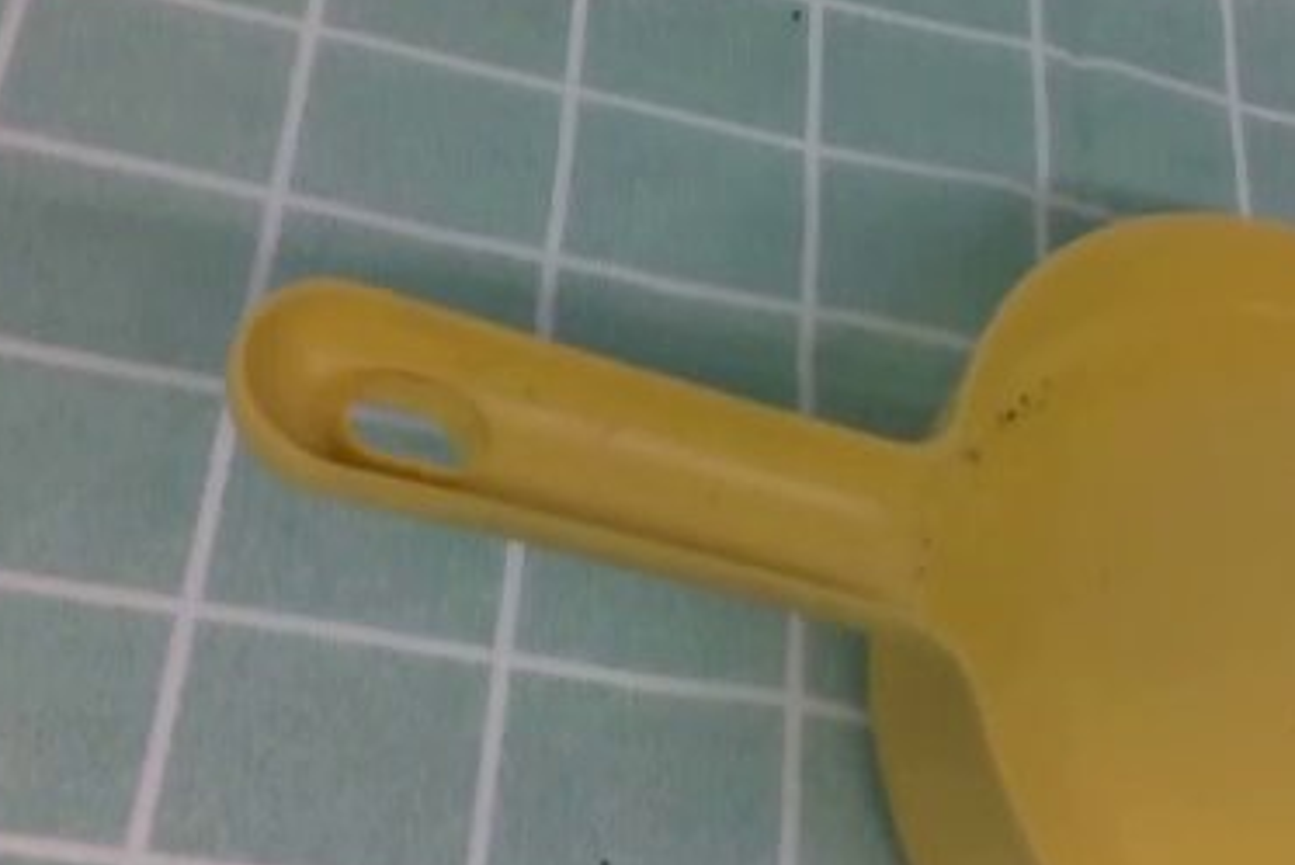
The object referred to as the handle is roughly 10.9 cm long.
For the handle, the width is 3.0 cm.
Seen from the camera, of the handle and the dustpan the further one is the dustpan.
